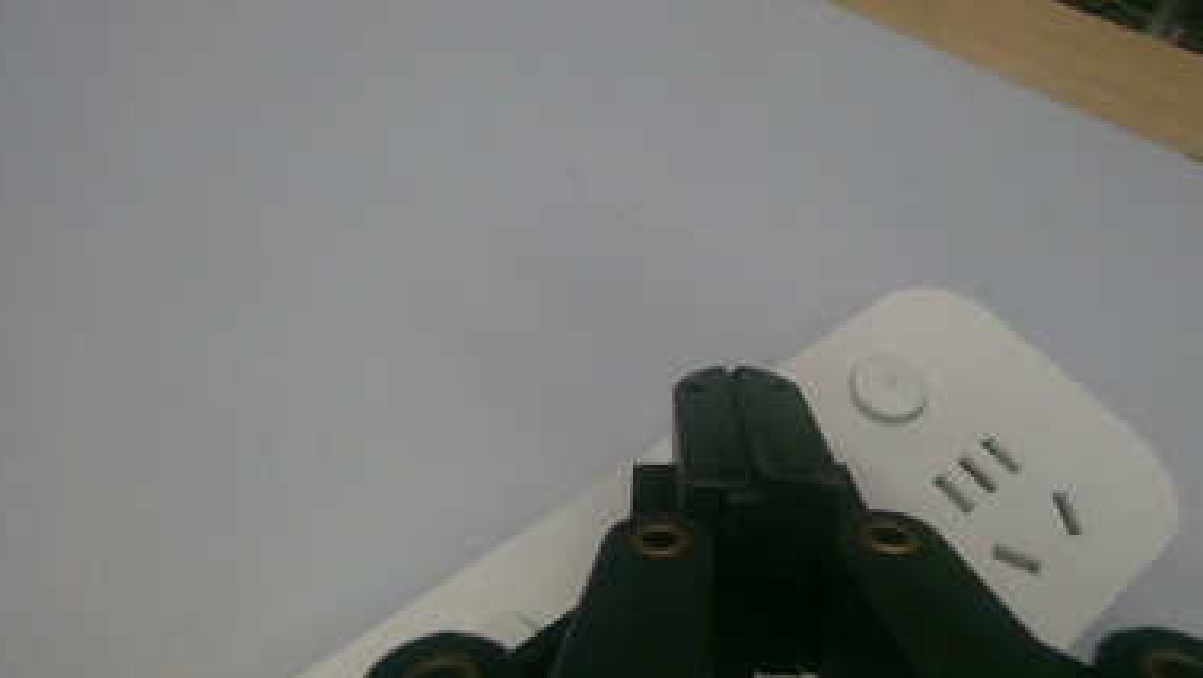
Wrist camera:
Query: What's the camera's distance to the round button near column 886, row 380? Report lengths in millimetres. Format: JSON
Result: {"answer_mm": 128}
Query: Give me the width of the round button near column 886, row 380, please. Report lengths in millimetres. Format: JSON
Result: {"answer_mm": 15}
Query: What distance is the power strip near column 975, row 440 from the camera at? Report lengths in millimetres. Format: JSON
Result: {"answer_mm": 124}
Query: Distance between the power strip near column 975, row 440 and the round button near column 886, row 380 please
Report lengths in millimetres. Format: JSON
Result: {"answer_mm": 19}
